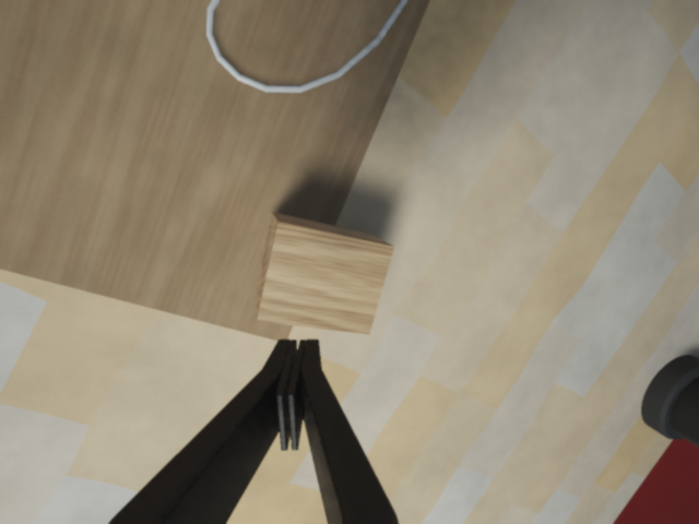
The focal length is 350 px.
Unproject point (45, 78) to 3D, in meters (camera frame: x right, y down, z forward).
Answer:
(-0.141, -0.085, 0.160)

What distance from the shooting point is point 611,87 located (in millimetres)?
252

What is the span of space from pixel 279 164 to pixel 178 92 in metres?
0.060

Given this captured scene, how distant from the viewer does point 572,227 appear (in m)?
0.275

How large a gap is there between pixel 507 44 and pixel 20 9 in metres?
0.256

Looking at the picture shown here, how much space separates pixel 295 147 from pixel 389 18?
8.9cm

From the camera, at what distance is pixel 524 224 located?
0.261 meters

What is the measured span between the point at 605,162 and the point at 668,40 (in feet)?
0.311

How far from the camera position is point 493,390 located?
29.6 centimetres

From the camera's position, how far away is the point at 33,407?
19.5cm

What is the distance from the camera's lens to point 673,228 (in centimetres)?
30.8

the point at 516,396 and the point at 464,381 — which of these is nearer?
the point at 464,381

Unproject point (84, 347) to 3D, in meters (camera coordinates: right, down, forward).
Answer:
(-0.149, 0.048, 0.195)

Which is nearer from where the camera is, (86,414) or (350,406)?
(86,414)

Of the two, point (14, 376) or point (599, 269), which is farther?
point (599, 269)

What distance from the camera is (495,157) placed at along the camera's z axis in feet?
0.784

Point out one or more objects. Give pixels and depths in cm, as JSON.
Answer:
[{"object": "block", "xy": [320, 275], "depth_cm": 18.2}]

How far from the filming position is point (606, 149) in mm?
265
